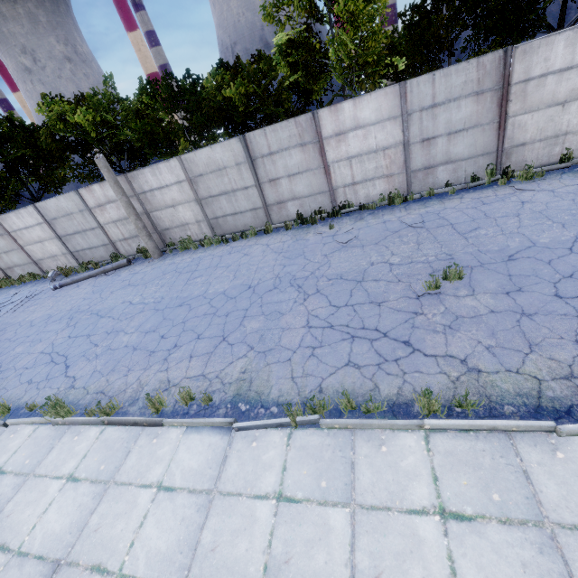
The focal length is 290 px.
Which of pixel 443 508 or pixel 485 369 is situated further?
pixel 485 369

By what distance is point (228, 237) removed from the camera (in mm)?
13273

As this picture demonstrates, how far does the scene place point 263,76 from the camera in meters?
12.2

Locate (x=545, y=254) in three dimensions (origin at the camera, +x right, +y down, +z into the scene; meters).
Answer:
(5.63, -0.76, 6.33)

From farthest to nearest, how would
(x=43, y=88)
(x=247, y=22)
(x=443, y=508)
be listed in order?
(x=43, y=88) → (x=247, y=22) → (x=443, y=508)

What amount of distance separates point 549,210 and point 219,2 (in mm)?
81345

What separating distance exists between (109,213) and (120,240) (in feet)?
4.79

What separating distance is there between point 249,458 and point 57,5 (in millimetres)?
115576

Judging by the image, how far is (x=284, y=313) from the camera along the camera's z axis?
24.0 ft

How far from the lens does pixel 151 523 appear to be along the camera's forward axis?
162 inches

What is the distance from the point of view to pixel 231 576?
3.38 meters

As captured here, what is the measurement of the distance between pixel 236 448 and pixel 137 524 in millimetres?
1634

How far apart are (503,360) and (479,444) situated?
1543mm

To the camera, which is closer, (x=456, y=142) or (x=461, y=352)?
(x=461, y=352)

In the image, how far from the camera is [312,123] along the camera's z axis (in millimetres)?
10516

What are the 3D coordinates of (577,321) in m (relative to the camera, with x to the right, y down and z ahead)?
(4.77, 0.54, 4.78)

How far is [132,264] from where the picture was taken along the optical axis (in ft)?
46.5

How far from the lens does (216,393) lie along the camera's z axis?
5.78 meters

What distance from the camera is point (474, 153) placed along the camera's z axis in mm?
10039

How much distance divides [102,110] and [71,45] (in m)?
92.2

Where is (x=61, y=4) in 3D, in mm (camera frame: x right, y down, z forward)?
(-57865, -72360, 73625)

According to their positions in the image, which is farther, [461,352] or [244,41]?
[244,41]

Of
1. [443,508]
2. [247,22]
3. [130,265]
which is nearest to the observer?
[443,508]
